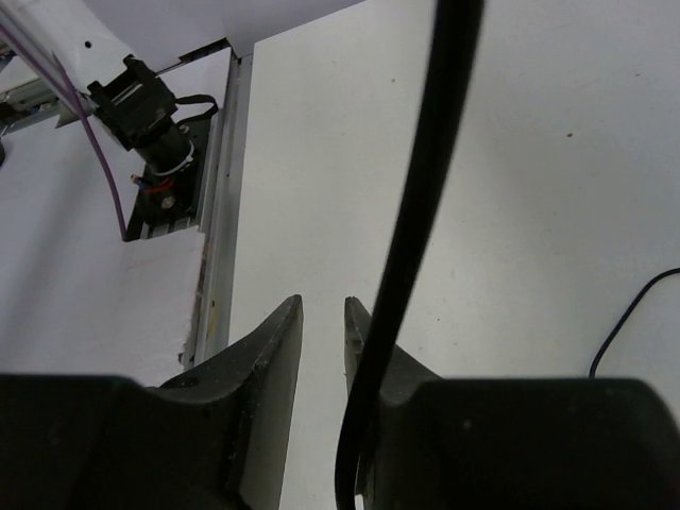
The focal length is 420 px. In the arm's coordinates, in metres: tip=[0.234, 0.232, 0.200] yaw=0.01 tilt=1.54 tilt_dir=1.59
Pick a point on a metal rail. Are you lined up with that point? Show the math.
Metal rail: at (217, 213)
Going straight down, the gripper lands at: (403, 439)
Error right in the picture ≈ -0.207 m
Error up in the picture ≈ 0.277 m
Picture right, in the arm's axes = (cos(yaw), sin(yaw)) = (cos(0.01), sin(0.01)) = (1.000, 0.010)
Picture up, in the arm's axes = (-sin(yaw), cos(yaw)) = (-0.010, 1.000)
Move = error right · picture right + error up · picture up = -0.207 · (1.000, 0.010) + 0.277 · (-0.010, 1.000) = (-0.210, 0.275) m
Target = tip + move = (0.234, 0.232) + (-0.210, 0.275) = (0.024, 0.507) m
Length of the move = √((-0.210)² + 0.275²) = 0.346 m
Lined up (within 0.02 m)? 0.346 ≥ 0.02, so no
